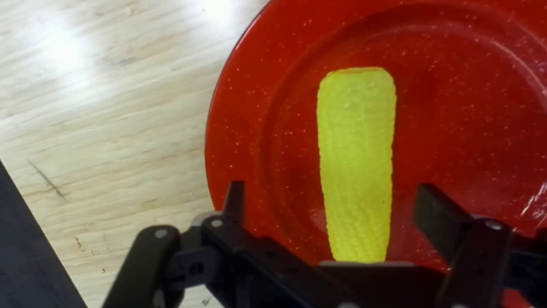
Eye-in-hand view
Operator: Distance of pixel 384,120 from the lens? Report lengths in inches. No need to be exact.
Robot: Approximately 6 in.
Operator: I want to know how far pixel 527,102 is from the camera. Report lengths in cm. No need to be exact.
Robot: 18 cm or so.
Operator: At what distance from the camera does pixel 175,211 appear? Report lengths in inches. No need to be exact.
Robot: 10 in, roughly.
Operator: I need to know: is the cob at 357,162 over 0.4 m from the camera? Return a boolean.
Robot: False
